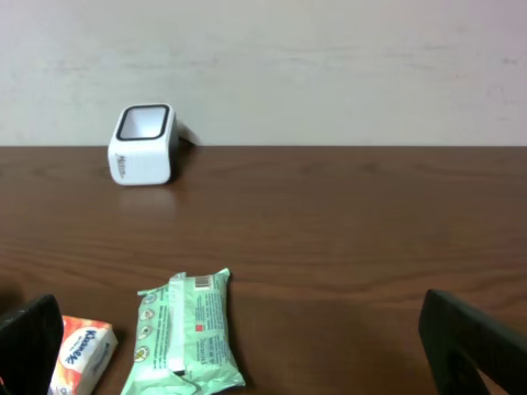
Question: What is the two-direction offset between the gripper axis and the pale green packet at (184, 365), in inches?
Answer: Left 1.4 in, down 5.1 in

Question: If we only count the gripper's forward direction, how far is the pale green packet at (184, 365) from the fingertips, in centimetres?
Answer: Approximately 9.5 cm

